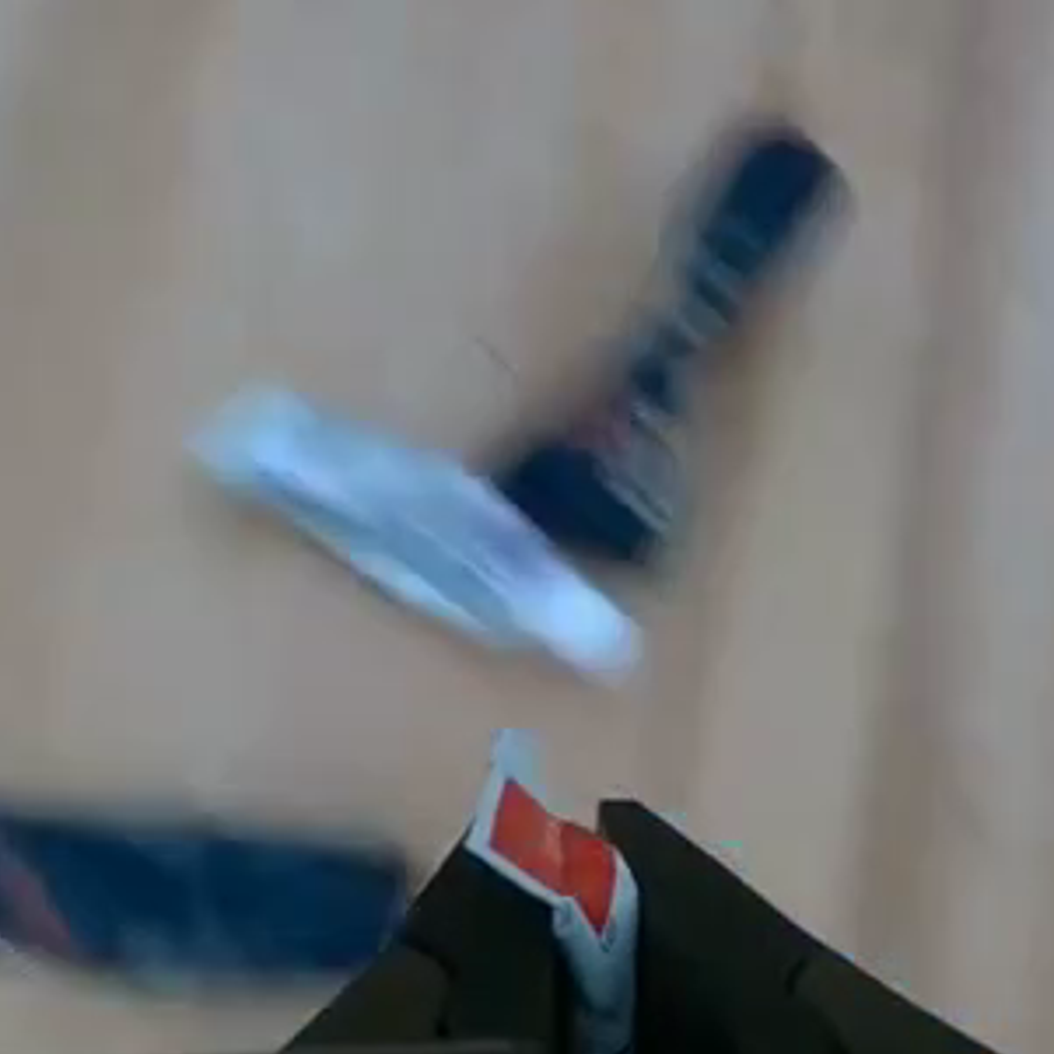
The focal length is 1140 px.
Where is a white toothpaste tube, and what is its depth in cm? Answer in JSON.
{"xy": [379, 495], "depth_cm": 25.3}
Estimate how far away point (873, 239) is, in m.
0.297
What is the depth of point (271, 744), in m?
0.259
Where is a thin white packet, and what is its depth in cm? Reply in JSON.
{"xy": [551, 856], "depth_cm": 9.0}
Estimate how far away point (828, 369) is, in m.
0.289
